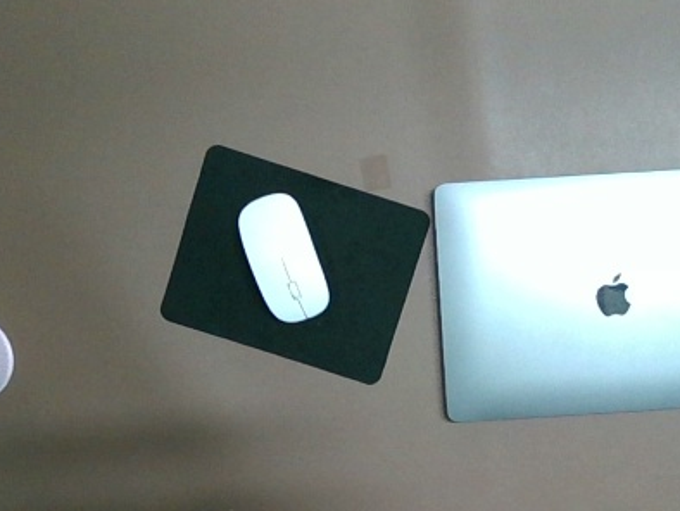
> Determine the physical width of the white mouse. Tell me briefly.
The white mouse has a width of 2.2 inches.
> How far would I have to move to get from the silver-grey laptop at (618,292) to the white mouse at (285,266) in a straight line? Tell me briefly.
From the silver-grey laptop at (618,292) to the white mouse at (285,266) it is 11.5 inches.
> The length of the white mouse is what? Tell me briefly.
The length of the white mouse is about 4.4 inches.
